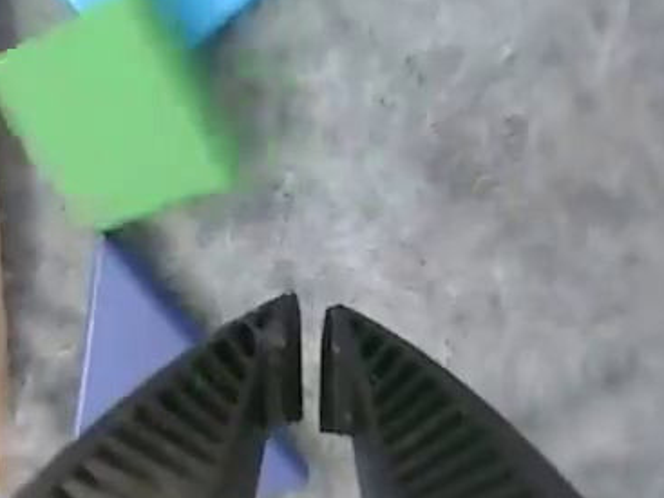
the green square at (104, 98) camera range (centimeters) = 13
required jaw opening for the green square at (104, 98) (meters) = 0.03
